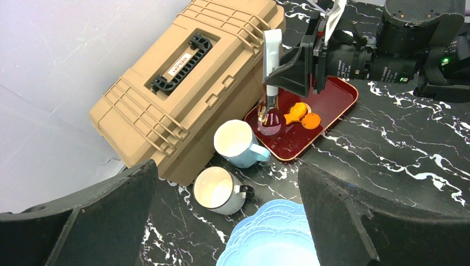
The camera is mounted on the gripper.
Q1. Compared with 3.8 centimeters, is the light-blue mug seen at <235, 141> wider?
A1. Yep

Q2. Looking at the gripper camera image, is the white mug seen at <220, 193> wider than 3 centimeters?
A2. Yep

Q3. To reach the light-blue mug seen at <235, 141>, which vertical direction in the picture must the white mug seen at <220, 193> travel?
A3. Up

